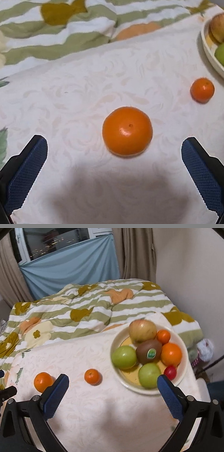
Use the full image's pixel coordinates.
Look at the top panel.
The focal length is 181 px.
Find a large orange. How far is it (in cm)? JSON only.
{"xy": [126, 131], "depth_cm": 18.6}
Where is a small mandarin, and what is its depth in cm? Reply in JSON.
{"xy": [202, 90], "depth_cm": 24.4}
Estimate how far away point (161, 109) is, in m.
0.252
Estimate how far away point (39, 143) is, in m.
0.100
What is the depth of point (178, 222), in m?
0.172
